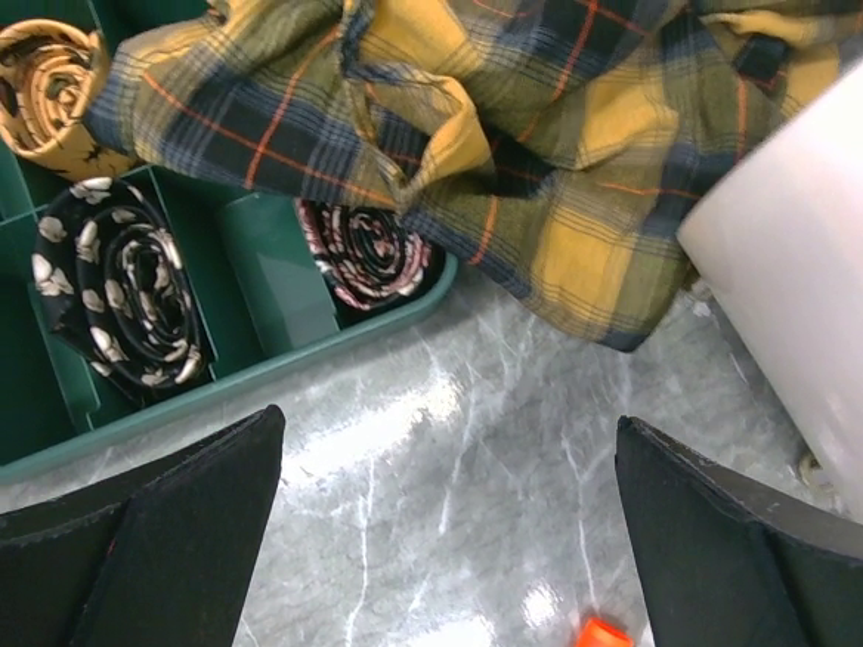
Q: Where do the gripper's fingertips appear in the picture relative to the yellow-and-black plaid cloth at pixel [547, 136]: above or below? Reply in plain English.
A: In the picture, the gripper's fingertips are below the yellow-and-black plaid cloth at pixel [547, 136].
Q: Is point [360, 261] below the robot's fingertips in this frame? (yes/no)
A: No.
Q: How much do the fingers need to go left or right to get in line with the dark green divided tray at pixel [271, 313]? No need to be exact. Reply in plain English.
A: 112 millimetres left, approximately.
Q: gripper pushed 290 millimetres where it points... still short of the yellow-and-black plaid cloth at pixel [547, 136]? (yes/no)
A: no
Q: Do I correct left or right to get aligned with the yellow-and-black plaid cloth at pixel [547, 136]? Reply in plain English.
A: I'm going with right.
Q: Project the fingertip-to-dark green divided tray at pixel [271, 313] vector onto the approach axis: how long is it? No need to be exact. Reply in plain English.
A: Something like 150 millimetres.
